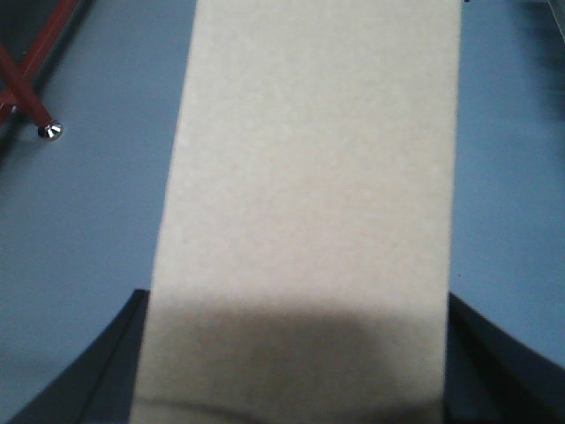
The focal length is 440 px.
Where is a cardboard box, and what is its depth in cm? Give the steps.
Location: (309, 177)
Edges: (165, 205), (450, 219)
Span in the image = √((450 - 165)² + (219 - 205)²) = 285 px
Physical span ≈ 5.5 cm
Depth = focal length · physical span / span in the image = 440 · 5.5 / 285 = 8.5 cm
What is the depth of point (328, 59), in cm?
8.9
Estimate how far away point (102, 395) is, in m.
0.074
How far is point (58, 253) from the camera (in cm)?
112.3
